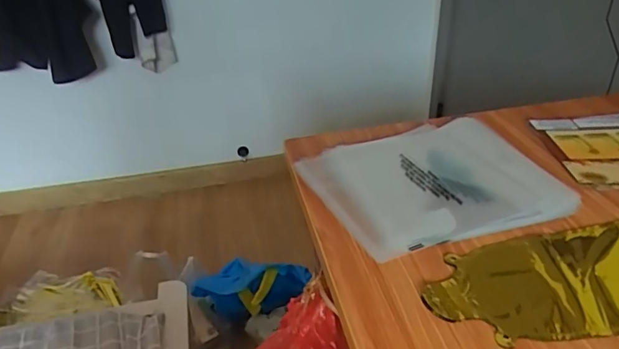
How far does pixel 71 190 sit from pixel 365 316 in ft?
5.172

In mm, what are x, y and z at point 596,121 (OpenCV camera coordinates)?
(380, -70, 656)

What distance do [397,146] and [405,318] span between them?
0.850 feet

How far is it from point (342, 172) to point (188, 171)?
1281 millimetres

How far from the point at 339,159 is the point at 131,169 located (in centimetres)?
162.9

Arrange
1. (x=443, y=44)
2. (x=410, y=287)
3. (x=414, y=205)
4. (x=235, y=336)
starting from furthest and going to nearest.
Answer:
(x=443, y=44) → (x=235, y=336) → (x=414, y=205) → (x=410, y=287)

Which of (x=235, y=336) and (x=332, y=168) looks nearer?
(x=332, y=168)

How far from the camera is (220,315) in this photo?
4.103ft

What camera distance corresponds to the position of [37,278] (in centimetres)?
148.0

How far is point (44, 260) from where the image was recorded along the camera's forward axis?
1.771 metres

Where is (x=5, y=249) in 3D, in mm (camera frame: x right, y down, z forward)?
(-1072, 265, 1749)

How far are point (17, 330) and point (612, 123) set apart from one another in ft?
3.139

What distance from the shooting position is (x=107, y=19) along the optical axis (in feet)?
4.904

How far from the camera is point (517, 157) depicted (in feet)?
1.803

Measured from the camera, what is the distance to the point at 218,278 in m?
1.321

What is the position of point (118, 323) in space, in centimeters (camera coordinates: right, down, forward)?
(-31.6, 24.5, 81.9)

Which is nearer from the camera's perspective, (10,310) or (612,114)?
(612,114)

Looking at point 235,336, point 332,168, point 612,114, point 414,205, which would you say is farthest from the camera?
point 235,336

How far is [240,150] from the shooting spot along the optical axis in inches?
71.82

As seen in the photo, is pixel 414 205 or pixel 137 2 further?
pixel 137 2

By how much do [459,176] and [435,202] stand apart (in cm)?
8.2

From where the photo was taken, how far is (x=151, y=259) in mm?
1125

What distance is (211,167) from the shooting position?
1.824 metres
